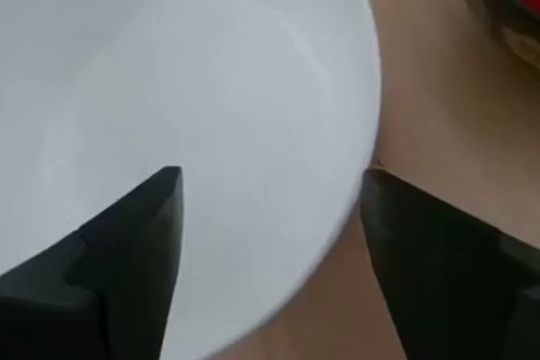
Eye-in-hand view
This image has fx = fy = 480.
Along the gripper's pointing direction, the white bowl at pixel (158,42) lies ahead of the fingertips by twelve centimetres.
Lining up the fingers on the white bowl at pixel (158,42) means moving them five centimetres to the left and one centimetre up.
